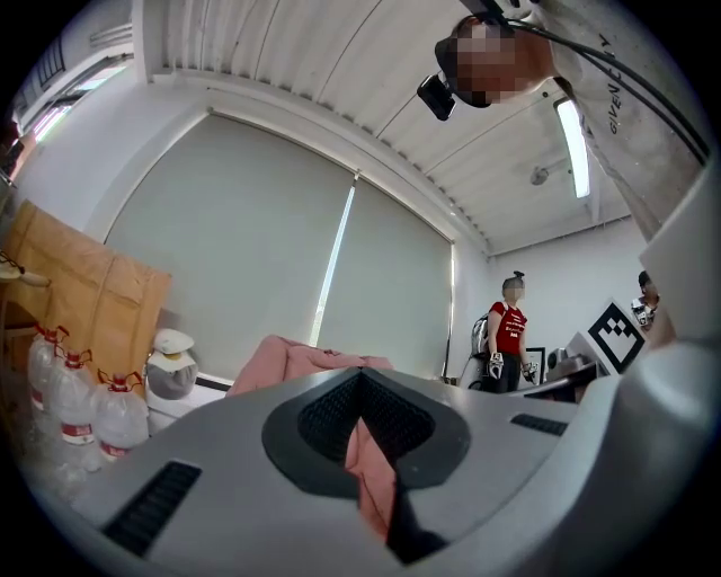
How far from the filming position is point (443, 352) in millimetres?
1892

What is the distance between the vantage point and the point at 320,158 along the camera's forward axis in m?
1.420

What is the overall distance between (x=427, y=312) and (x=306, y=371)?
4.927ft

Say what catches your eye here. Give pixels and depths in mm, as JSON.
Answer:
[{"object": "red shirt", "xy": [509, 333], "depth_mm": 1109}]

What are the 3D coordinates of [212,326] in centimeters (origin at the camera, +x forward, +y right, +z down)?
(81.2, -87.6, 23.4)

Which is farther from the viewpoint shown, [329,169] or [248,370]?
[329,169]

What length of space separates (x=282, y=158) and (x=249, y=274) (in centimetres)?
108.1

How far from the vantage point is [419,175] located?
69.21 inches

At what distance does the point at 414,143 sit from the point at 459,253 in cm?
161.7

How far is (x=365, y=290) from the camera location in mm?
1416

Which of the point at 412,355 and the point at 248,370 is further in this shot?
the point at 412,355

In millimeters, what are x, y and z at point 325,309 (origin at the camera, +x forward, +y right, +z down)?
(1205, -252, 161)

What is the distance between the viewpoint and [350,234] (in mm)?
1438

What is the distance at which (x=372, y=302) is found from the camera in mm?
1435

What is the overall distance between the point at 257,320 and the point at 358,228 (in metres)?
1.114

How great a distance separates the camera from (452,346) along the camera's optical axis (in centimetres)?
199.7

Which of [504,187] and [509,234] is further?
[509,234]

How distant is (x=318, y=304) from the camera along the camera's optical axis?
118.8 cm
